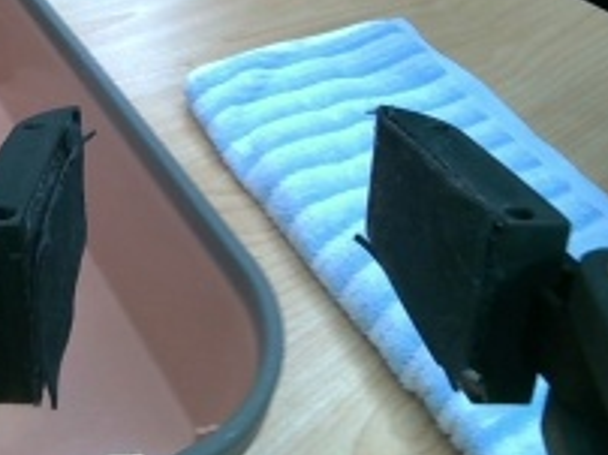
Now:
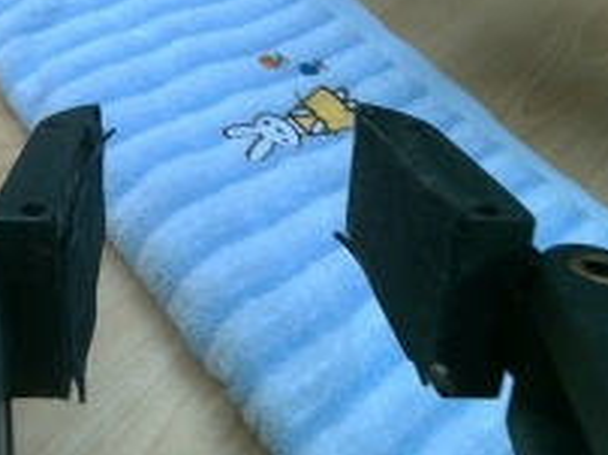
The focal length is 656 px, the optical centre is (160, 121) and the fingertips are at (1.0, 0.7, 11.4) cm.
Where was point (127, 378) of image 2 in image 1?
[335, 382]
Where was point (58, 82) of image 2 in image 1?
[268, 146]
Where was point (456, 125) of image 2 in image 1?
[595, 219]
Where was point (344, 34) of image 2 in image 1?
[495, 133]
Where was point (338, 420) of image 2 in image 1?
[519, 430]
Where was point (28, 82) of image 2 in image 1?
[242, 143]
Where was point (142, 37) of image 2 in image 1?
[331, 117]
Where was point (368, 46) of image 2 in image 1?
[517, 145]
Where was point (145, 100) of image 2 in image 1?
[339, 168]
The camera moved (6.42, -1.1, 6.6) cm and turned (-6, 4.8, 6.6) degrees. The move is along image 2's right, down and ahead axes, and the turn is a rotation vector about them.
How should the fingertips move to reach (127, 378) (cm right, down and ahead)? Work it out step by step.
Match in image 1: (335, 382)
Lens distortion: small
Without the rotation = (335, 382) rotated by (6, -4.8, -6.6) degrees = (296, 284)
Shift in x = 296 − 127 = 169 px
Pixels from centre = 296 − 160 = 136 px
Depth = (focal length × move right − pixels from centre × move ahead) / shift = (656 × 6.42 − 136 × 6.6) / 169 = (4211.52 − 897.6) / 169 = 3313.92 / 169 = 19.6 cm
Right of the camera = (x − centre x) × depth / focal length = (127 − 160) × 19.6 / 656 = -1.0 cm
Down from the camera = (y − centre y) × depth / focal length = (378 − 121) × 19.6 / 656 = 7.7 cm
From the fingertips = (right, down, depth) − fingertips = (-1.0, 7.7, 19.6) − (1.0, 0.7, 11.4) = (-2.0, 7.0, 8.2) cm
Would the fingertips close on that exact spot? no
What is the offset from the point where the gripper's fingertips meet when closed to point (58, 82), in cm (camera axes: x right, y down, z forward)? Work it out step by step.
Match in image 1: (268, 146)
Lens distortion: small
Without the rotation = (268, 146) rotated by (6, -4.8, -6.6) degrees = (211, 68)
Shift in x = 211 − 58 = 153 px
Pixels from centre = 211 − 160 = 51 px
Depth = (focal length × move right − pixels from centre × move ahead) / shift = (656 × 6.42 − 51 × 6.6) / 153 = (4211.52 − 336.6) / 153 = 3874.92 / 153 = 25.3 cm
Right of the camera = (x − centre x) × depth / focal length = (58 − 160) × 25.3 / 656 = -3.9 cm
Down from the camera = (y − centre y) × depth / focal length = (82 − 121) × 25.3 / 656 = -1.5 cm
From the fingertips = (right, down, depth) − fingertips = (-3.9, -1.5, 25.3) − (1.0, 0.7, 11.4) = (-4.9, -2.2, 13.9) cm
Would the fingertips close on that exact spot? no
